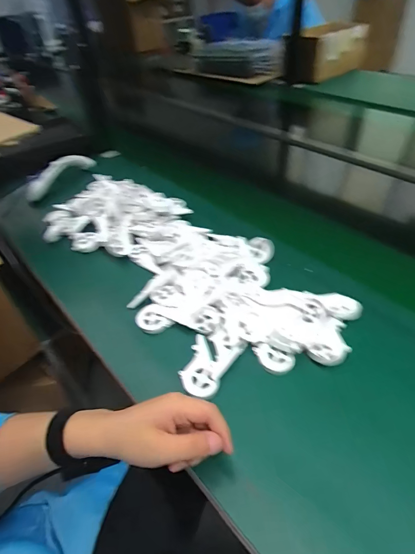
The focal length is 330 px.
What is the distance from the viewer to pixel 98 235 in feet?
2.149

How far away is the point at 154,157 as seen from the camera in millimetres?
2092

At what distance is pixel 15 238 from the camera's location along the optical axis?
0.750 meters

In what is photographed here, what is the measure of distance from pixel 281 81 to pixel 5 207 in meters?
1.281

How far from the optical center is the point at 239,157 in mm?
1878

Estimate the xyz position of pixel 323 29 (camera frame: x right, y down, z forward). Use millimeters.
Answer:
(495, -1059, 1427)

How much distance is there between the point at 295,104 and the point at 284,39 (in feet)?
0.854

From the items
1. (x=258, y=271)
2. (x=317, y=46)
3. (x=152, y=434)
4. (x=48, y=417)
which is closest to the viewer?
(x=152, y=434)

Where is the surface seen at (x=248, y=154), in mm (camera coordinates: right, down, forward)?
(232, -685, 1874)

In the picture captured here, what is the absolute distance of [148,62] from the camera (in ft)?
6.376

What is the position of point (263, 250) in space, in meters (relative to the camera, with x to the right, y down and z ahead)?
(0.100, -0.048, 0.600)

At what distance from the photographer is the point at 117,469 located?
501 mm

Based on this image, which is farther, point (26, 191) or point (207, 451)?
point (26, 191)

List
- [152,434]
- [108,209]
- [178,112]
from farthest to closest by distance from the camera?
[178,112], [108,209], [152,434]

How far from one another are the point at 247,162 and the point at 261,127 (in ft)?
2.523

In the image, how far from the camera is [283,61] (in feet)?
4.884

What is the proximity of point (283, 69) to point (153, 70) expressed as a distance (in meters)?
0.792

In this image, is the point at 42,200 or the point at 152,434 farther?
the point at 42,200

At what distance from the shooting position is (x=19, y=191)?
32.46 inches

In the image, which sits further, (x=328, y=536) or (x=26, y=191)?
(x=26, y=191)

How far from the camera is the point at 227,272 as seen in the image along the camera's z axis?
56.8cm

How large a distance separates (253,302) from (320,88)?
4.144 ft

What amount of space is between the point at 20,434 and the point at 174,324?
236 millimetres
